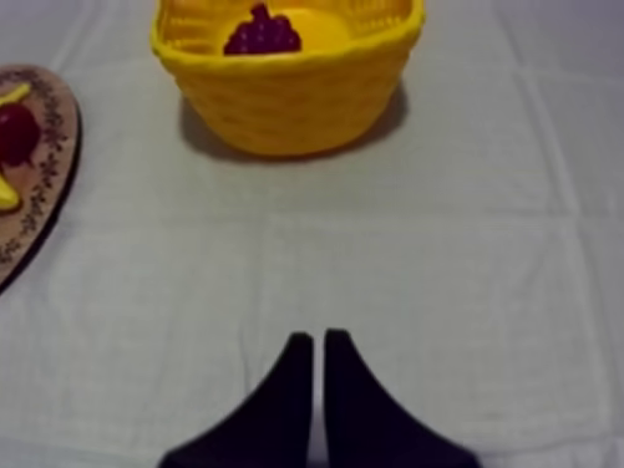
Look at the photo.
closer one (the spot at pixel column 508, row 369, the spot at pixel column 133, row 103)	The spot at pixel column 508, row 369.
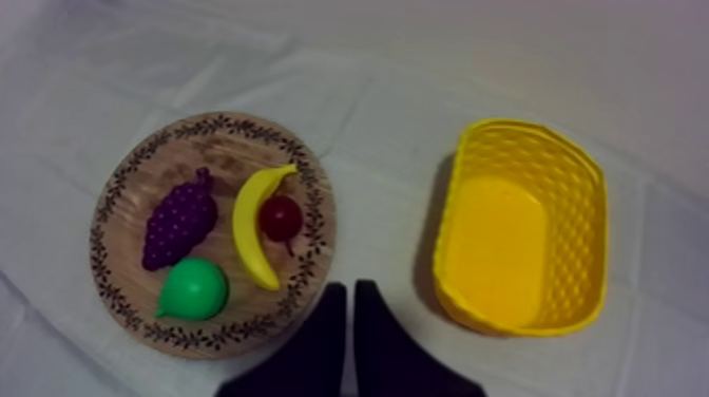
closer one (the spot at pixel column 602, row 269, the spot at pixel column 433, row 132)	The spot at pixel column 602, row 269.
